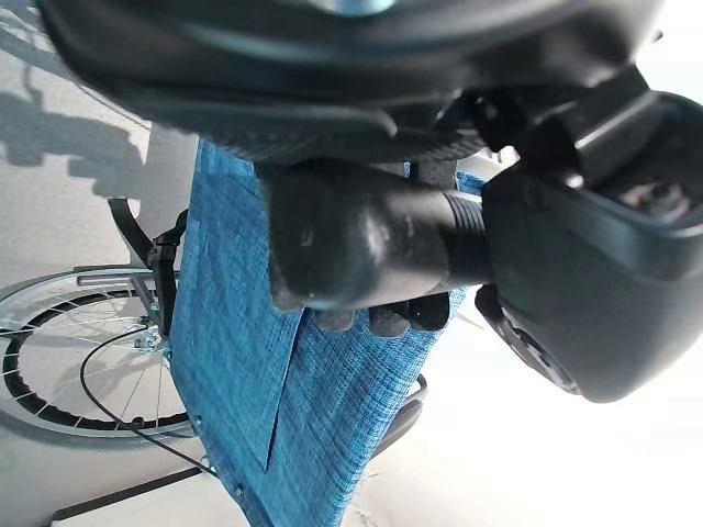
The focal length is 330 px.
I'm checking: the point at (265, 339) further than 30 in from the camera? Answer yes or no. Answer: No
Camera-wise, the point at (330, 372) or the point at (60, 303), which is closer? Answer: Pretty sure it's the point at (330, 372).
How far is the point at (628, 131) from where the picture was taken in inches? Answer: About 2.1 in from the camera.
